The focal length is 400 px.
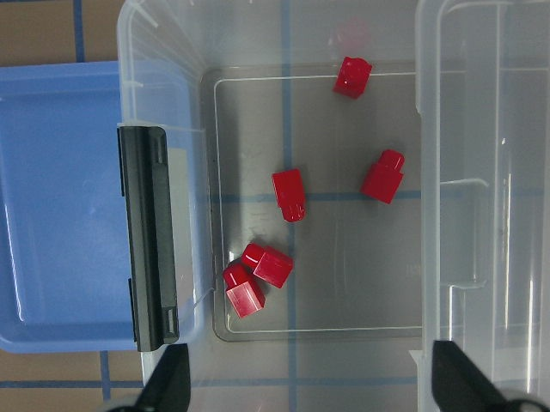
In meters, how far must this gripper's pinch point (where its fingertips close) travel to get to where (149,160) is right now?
0.203

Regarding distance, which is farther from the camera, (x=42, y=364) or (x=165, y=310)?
(x=42, y=364)

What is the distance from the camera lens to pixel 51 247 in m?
0.486

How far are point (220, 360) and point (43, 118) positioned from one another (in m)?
0.361

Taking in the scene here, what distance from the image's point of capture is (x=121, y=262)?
487 millimetres

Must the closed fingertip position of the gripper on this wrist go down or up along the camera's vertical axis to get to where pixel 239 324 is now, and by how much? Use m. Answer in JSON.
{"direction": "down", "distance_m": 0.087}

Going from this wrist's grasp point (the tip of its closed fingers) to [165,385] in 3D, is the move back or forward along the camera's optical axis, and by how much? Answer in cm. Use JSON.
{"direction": "back", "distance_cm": 4.3}

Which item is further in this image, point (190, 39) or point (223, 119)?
point (223, 119)

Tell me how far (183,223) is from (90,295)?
0.204 metres

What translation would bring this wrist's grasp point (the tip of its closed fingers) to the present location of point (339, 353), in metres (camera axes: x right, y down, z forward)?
(0.064, 0.123, 0.334)

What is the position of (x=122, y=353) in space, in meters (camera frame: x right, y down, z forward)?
(-0.195, 0.183, 0.501)

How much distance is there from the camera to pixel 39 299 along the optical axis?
1.620ft

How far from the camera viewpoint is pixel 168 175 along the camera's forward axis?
1.030ft

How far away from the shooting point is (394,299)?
0.485 meters

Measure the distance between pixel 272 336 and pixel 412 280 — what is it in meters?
0.184

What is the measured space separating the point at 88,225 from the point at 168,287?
8.69 inches

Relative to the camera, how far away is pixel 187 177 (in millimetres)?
406

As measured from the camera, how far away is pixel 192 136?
17.22 inches

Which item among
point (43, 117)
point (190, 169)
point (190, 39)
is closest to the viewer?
point (190, 39)

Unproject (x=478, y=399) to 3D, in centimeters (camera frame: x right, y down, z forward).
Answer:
(5.6, 5.4, 11.1)

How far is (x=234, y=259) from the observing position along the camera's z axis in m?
0.482

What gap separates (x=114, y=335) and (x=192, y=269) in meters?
0.161

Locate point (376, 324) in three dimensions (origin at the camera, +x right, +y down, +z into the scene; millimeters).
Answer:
(122, 144, 489)

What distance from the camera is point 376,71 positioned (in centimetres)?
45.2

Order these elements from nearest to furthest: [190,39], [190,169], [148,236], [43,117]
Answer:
[148,236], [190,39], [190,169], [43,117]

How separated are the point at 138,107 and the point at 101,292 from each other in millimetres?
285

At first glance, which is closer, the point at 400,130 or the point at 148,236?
the point at 148,236
